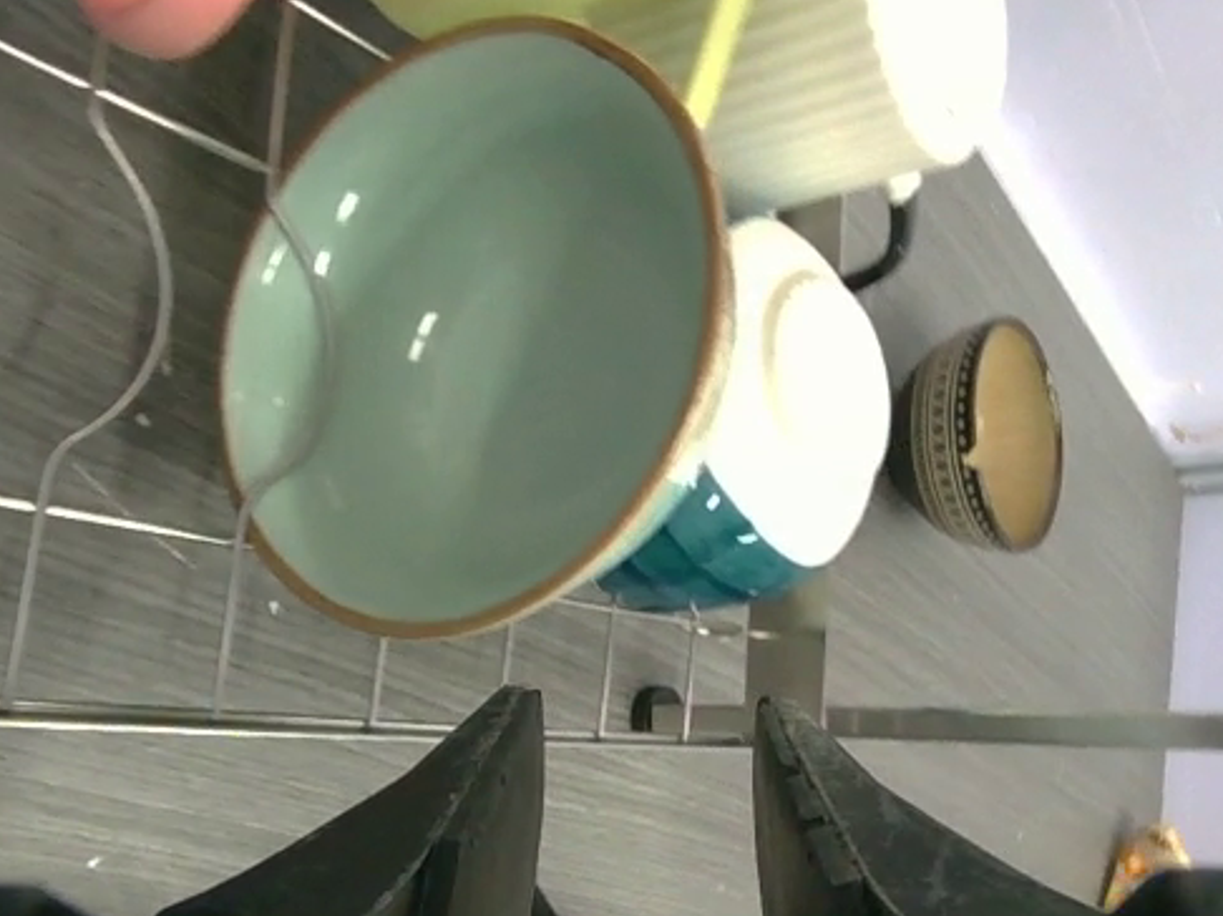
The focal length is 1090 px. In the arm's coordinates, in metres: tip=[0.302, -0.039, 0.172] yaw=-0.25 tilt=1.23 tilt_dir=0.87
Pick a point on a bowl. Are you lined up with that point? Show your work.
Bowl: at (479, 293)
Going straight down, the gripper lands at: (123, 717)
Offset right in the picture ~ 0.032 m
Offset up in the picture ~ 0.090 m
Picture right, in the arm's axes = (cos(yaw), sin(yaw)) = (cos(-0.25), sin(-0.25)) = (0.969, -0.247)
Picture up, in the arm's axes = (-sin(yaw), cos(yaw)) = (0.247, 0.969)
Move = offset right * picture right + offset up * picture up = 0.032 * (0.969, -0.247) + 0.090 * (0.247, 0.969) = (0.053, 0.079) m
New position = tip + move = (0.302, -0.039) + (0.053, 0.079) = (0.355, 0.040) m
Distance to move = sqrt(0.053**2 + 0.079**2) = 0.095 m
Lined up (within 0.02 m)? 0.095 >= 0.02, so no
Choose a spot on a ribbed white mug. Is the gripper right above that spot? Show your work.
Ribbed white mug: at (871, 54)
Going straight down, the gripper lands at: (123, 717)
Offset right in the picture ~ 0.095 m
Offset up in the picture ~ 0.152 m
Picture right, in the arm's axes = (cos(yaw), sin(yaw)) = (cos(-0.25), sin(-0.25)) = (0.969, -0.247)
Picture up, in the arm's axes = (-sin(yaw), cos(yaw)) = (0.247, 0.969)
Move = offset right * picture right + offset up * picture up = 0.095 * (0.969, -0.247) + 0.152 * (0.247, 0.969) = (0.130, 0.124) m
New position = tip + move = (0.302, -0.039) + (0.130, 0.124) = (0.432, 0.085) m
Distance to move = sqrt(0.130**2 + 0.124**2) = 0.180 m
Lined up (within 0.02 m)? 0.180 >= 0.02, so no
